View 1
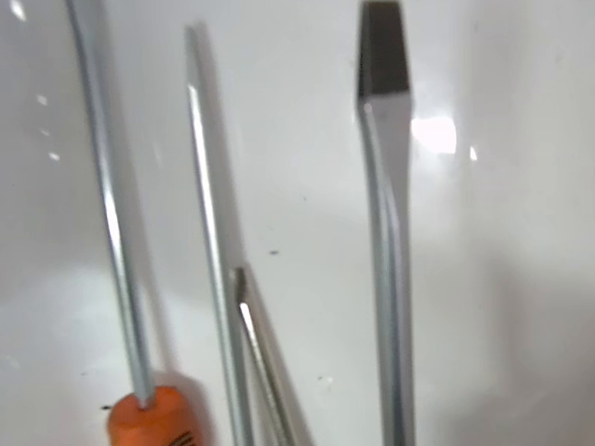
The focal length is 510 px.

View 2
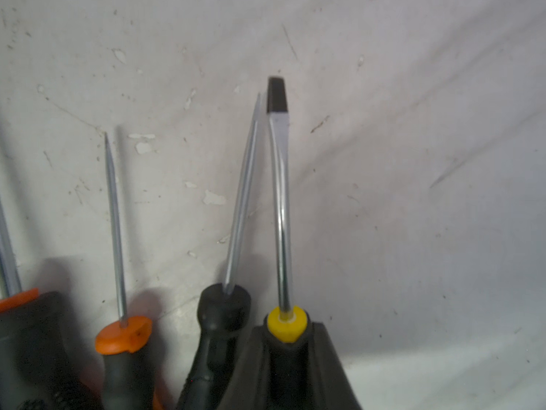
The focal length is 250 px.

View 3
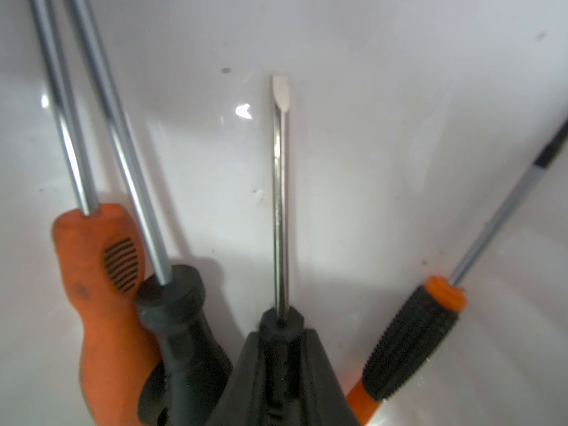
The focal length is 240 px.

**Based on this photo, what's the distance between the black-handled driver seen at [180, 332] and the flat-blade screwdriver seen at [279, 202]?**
Best guess: 50 mm.

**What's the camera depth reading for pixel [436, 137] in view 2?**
Depth: 100 mm.

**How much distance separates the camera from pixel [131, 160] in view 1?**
Roughly 119 mm.

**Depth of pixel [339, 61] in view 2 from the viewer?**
Depth: 100 mm.

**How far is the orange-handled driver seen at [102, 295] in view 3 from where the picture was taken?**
I'd estimate 70 mm.

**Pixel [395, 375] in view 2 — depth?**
It's roughly 111 mm from the lens.

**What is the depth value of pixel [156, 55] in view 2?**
That's 104 mm.

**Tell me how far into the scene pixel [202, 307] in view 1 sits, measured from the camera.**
I'd say 125 mm.

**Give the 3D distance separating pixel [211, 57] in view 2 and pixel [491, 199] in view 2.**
~132 mm

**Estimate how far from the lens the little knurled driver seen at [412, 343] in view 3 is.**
About 81 mm.

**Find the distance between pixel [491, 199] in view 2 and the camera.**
The depth is 101 mm.

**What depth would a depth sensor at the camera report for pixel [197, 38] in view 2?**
That's 102 mm.

